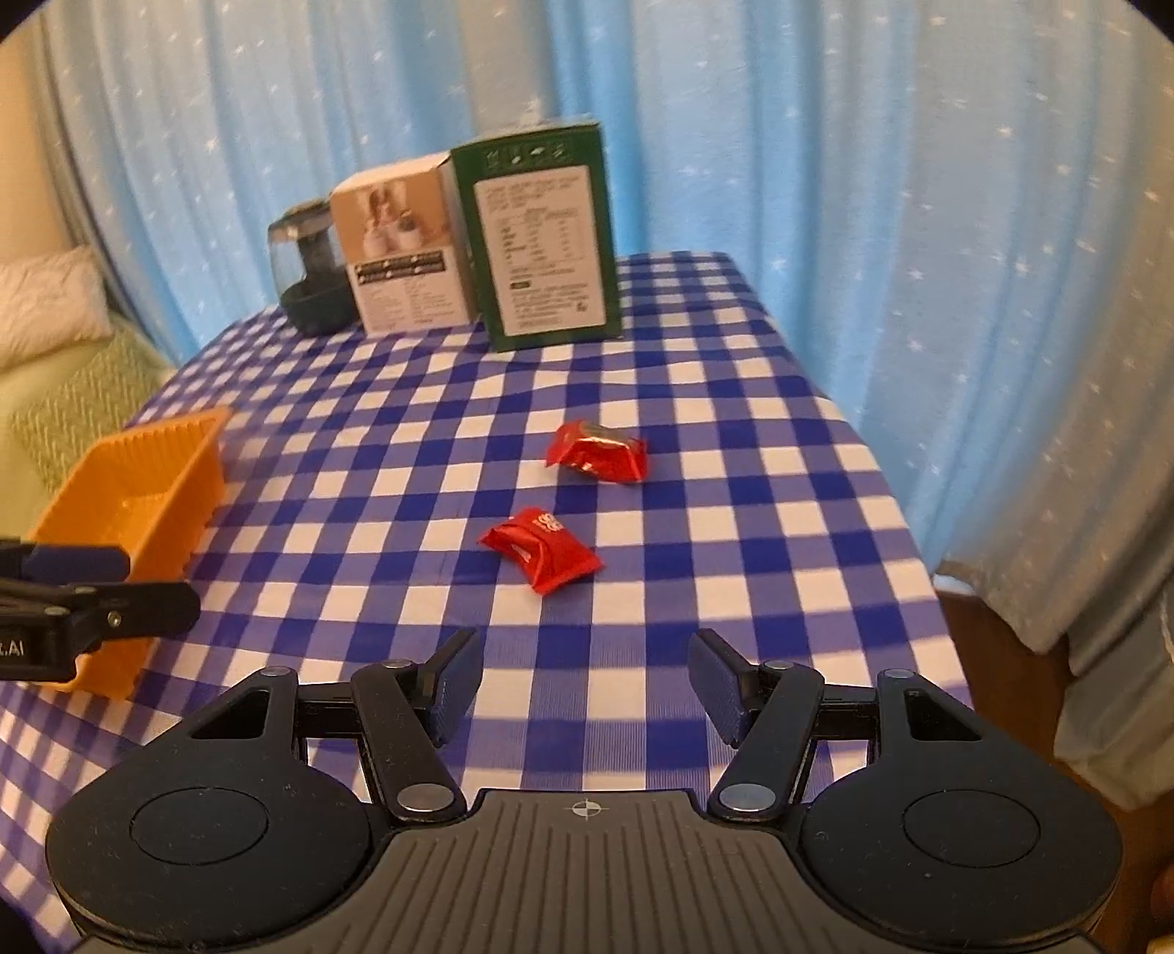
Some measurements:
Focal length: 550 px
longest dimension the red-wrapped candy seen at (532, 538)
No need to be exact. 2 inches or so.
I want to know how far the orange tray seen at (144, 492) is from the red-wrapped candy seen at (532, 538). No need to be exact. Estimated: 17 inches.
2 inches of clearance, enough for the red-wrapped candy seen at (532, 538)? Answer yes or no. yes
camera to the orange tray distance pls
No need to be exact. It's about 16 inches away.
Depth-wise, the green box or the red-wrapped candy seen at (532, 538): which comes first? The red-wrapped candy is in front.
